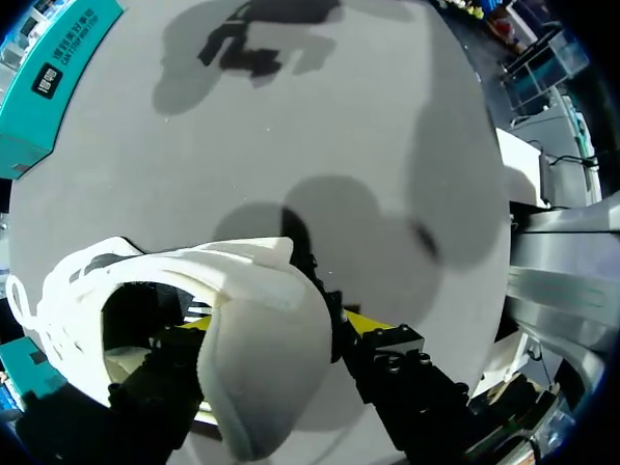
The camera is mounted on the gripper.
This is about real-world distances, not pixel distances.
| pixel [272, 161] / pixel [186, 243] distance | 9.1 cm |
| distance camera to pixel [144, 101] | 14.7 cm |
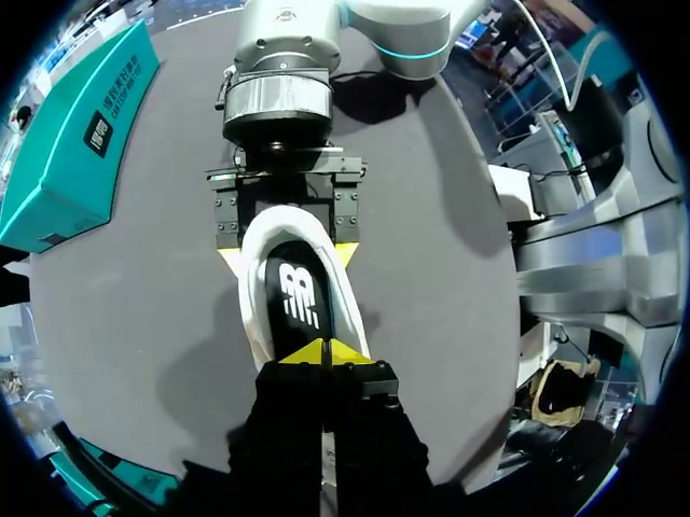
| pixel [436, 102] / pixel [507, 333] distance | 42.7 cm |
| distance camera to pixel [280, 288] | 19.4 cm |
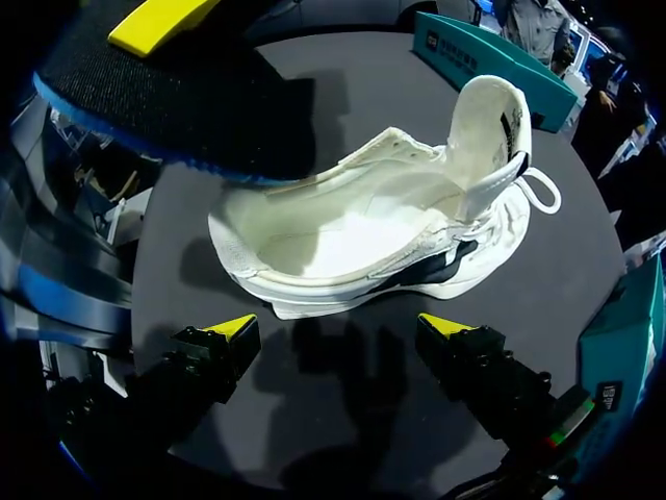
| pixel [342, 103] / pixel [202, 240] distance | 29.6 cm |
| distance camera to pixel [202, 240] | 22.9 cm |
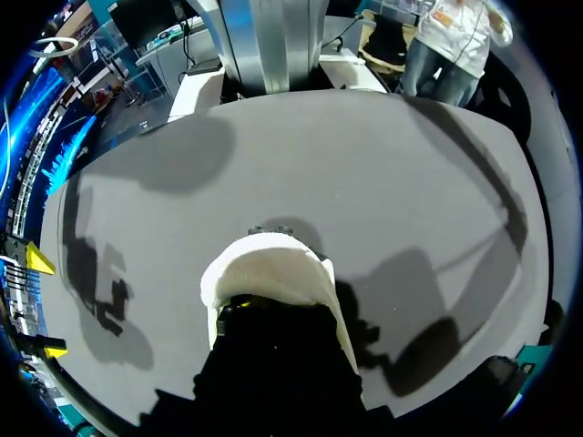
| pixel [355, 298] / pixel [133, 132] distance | 216.6 cm |
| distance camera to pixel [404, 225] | 18.0 cm |
